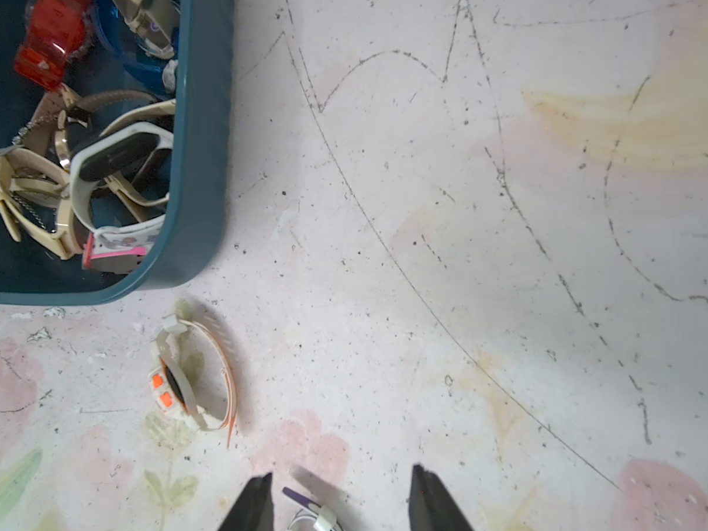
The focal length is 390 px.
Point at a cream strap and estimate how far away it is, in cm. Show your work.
Location: (176, 327)
Endpoints: (166, 317), (233, 428)
Size in pixels = √((233 - 166)² + (428 - 317)²) = 130 px
Actual size ≈ 6.9 cm
Distance = focal length · actual size / size in pixels = 390 · 6.9 / 130 = 20.7 cm
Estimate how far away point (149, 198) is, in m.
0.258
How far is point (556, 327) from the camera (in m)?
0.194
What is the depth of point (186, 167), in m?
0.180
